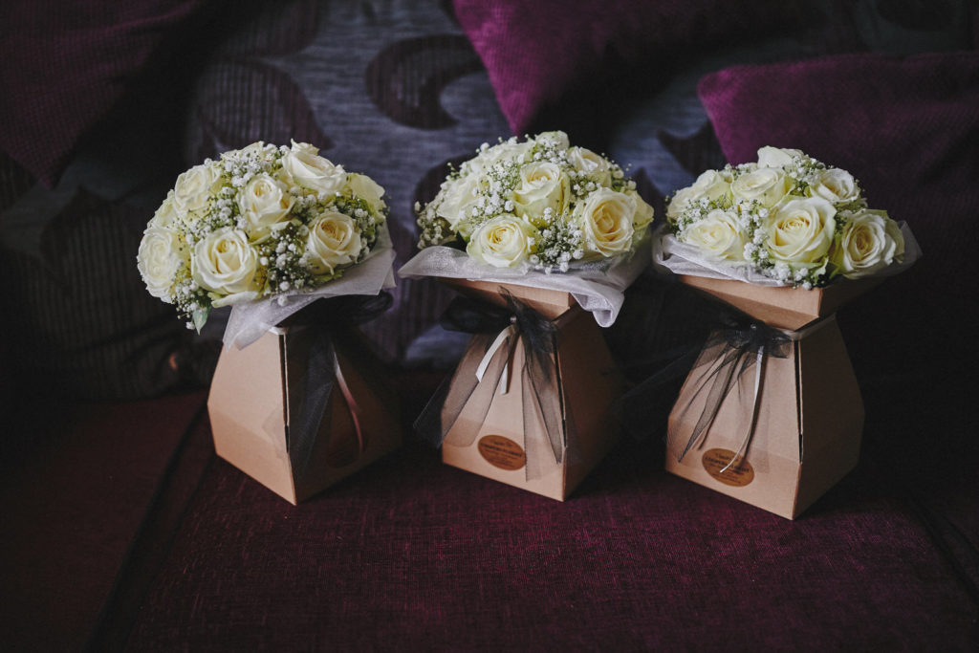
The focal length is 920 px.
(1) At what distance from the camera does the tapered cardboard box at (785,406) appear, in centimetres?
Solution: Roughly 90.1 centimetres from the viewpoint.
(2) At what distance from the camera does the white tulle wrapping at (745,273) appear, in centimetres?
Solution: Roughly 84.6 centimetres from the viewpoint.
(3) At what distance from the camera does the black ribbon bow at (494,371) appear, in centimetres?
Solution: Roughly 94.4 centimetres from the viewpoint.
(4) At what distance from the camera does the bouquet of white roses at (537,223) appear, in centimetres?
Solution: Roughly 87.7 centimetres from the viewpoint.
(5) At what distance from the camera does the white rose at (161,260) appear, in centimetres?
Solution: Roughly 87.3 centimetres from the viewpoint.
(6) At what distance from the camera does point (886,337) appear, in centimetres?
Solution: Roughly 107.4 centimetres from the viewpoint.
